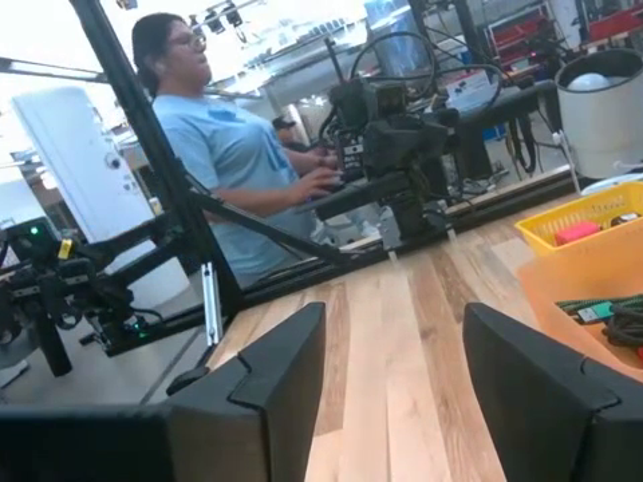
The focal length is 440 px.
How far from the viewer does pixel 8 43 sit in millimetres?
3575

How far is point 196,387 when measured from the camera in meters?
0.066

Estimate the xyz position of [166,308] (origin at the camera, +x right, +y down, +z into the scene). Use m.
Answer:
(-0.337, 0.149, 0.988)

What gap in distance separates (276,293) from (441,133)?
419 mm

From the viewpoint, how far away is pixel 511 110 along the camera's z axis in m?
1.120

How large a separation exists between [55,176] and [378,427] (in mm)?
4082

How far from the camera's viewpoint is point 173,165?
74.8cm

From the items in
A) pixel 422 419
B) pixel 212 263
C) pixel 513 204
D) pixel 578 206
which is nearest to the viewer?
pixel 422 419

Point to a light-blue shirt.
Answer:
(221,147)

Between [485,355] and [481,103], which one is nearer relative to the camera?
[485,355]

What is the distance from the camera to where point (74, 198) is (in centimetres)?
381.3

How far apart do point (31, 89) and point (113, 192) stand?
0.980 meters

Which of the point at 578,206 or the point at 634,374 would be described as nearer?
the point at 634,374

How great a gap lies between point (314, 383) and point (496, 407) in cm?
3.7

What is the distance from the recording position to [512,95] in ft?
3.649

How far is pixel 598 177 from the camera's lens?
0.609 metres

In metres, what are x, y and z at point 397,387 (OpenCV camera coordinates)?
(0.074, 0.142, 0.417)

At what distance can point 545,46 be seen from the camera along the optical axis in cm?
404.7
